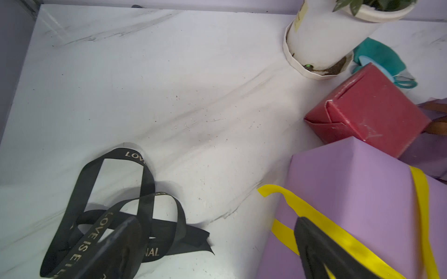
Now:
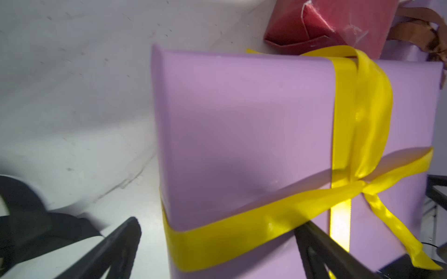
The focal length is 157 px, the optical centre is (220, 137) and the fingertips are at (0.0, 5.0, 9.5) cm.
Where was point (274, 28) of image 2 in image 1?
[309, 113]
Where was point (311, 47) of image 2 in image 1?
[333, 129]
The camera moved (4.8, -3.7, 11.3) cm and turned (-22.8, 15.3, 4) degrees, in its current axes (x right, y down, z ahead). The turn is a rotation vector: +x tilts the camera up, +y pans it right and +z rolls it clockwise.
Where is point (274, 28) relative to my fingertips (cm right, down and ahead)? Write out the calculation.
In image 1: (309, 113)
Lens distortion: small, but non-square pixels can throw off triangulation
Estimated depth ~ 20.5 cm
Right of the camera ~ 7.1 cm
Down from the camera ~ -13.3 cm
Offset = (right, down, depth) - fingertips = (7.1, -13.3, 20.5) - (0.0, 5.0, 9.5) = (7.1, -18.3, 11.0) cm
Would the fingertips close on that exact spot? no
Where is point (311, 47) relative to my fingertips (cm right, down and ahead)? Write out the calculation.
In image 1: (333, 129)
Lens distortion: small, but non-square pixels can throw off triangulation
Estimated depth ~ 19.4 cm
Right of the camera ~ 11.4 cm
Down from the camera ~ -10.4 cm
Offset = (right, down, depth) - fingertips = (11.4, -10.4, 19.4) - (0.0, 5.0, 9.5) = (11.4, -15.4, 9.9) cm
Would the fingertips close on that exact spot? no
